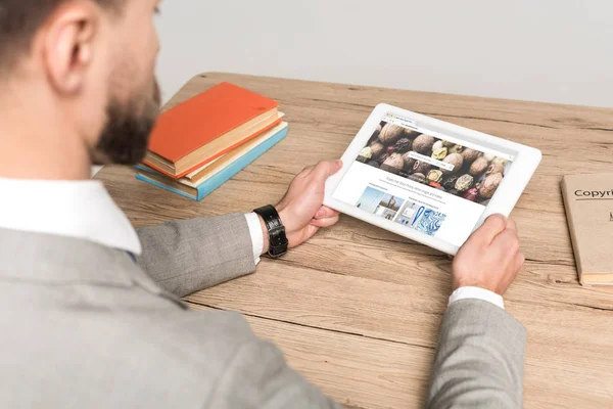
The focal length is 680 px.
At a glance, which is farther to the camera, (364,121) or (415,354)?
(364,121)

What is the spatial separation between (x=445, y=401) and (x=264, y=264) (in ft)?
1.48

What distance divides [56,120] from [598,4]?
267cm

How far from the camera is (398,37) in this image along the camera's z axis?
3.16m

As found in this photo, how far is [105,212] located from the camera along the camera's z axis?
2.77 ft

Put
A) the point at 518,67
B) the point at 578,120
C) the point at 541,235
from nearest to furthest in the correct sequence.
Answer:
the point at 541,235 → the point at 578,120 → the point at 518,67

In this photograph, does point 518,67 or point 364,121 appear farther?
point 518,67

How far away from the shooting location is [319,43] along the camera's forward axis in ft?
10.7

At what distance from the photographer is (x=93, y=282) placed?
726mm

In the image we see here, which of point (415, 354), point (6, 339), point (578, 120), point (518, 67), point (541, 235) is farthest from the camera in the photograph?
point (518, 67)

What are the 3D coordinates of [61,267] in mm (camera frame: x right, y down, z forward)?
(-257, 66, 714)

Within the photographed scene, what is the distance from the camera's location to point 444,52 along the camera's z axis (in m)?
3.12

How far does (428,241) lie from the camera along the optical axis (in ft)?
3.92

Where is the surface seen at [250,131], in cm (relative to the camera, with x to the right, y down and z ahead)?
(-12, -16, 149)

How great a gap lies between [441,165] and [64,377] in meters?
0.82

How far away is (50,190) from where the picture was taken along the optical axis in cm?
78

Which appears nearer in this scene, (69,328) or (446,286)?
(69,328)

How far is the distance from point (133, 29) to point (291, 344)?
55 cm

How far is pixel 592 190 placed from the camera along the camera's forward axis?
1.30m

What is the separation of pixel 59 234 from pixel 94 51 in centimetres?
21

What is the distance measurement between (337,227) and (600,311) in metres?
0.49

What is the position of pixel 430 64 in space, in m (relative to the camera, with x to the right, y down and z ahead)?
(0.58, -0.65, 3.18)

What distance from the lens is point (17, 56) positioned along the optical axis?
2.31 feet
